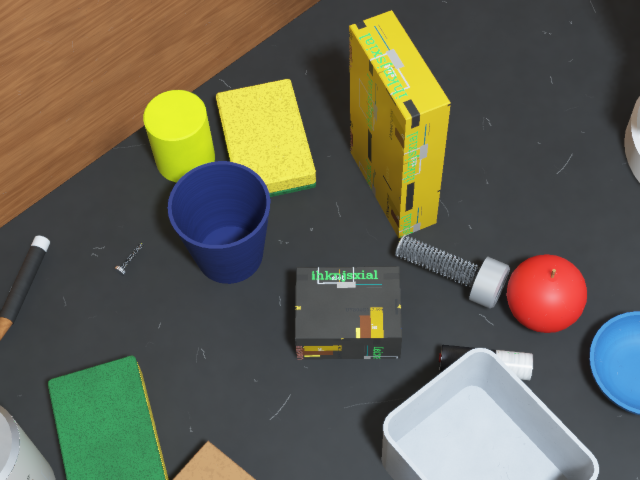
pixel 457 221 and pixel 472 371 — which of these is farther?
pixel 457 221

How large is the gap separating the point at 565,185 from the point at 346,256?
0.660 feet

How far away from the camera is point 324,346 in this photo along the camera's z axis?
84.1cm

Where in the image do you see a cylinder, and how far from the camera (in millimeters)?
(178, 133), 896 millimeters

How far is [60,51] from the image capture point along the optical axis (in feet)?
3.98

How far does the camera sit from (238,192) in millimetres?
886

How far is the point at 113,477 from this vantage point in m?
0.79

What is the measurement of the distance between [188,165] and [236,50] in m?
0.56

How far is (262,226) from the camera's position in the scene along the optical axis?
2.738 feet

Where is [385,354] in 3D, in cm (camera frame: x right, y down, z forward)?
(5.2, 9.0, 85.4)

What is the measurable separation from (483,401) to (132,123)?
722mm

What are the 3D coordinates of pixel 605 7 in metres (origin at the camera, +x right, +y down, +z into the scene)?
(0.272, -0.222, 1.035)

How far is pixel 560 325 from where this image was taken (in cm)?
83.6

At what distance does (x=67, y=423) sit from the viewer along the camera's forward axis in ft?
2.66

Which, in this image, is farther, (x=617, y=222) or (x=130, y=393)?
(x=617, y=222)

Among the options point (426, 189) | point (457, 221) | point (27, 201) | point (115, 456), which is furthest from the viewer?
point (27, 201)

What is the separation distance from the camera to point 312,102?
0.99 m

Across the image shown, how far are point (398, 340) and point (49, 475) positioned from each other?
0.28m

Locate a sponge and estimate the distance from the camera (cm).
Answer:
(268,135), 94.3 cm
